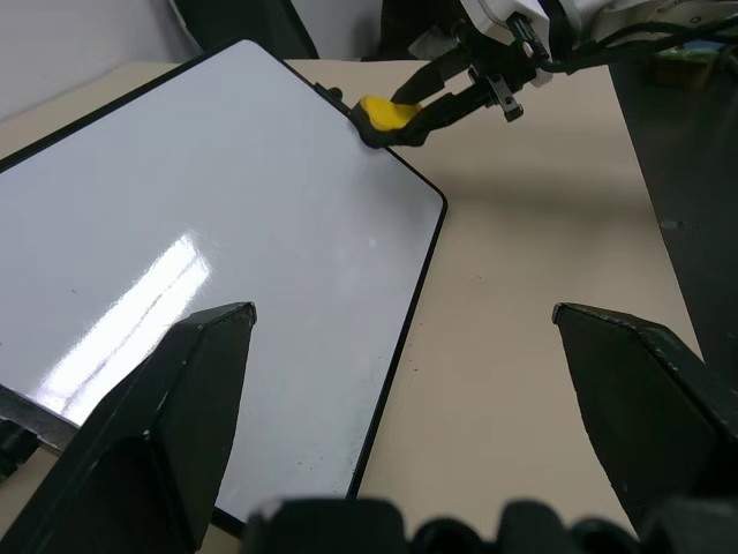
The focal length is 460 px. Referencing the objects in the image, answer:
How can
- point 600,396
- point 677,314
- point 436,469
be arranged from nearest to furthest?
1. point 600,396
2. point 436,469
3. point 677,314

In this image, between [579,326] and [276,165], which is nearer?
[579,326]

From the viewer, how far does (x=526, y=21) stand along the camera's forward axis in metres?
0.279

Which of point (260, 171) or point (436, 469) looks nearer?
point (436, 469)

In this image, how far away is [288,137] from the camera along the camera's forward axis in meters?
0.322

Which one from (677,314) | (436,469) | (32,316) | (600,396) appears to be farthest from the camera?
(677,314)

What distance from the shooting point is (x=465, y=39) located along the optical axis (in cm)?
30.8

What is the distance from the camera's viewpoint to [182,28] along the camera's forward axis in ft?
3.217

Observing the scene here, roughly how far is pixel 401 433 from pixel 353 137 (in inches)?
9.34

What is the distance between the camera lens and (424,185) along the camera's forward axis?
38.8 centimetres

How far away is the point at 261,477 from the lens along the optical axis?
0.632 feet

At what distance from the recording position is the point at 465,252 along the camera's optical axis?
13.48 inches

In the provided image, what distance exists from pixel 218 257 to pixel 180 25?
96.8 centimetres

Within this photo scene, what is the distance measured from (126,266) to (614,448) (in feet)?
0.674

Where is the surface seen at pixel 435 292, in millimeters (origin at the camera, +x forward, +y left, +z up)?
(312, -45, -9)

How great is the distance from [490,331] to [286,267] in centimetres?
12.9

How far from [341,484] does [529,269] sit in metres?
0.197

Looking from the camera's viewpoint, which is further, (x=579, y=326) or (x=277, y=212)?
(x=277, y=212)

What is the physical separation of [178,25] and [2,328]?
101.8cm

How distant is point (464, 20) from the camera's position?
11.99 inches

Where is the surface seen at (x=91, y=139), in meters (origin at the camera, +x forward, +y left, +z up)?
(0.233, 0.144, 0.073)

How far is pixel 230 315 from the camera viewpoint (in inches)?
3.44

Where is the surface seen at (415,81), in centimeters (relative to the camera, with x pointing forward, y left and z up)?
(36.5, -3.7, 16.0)
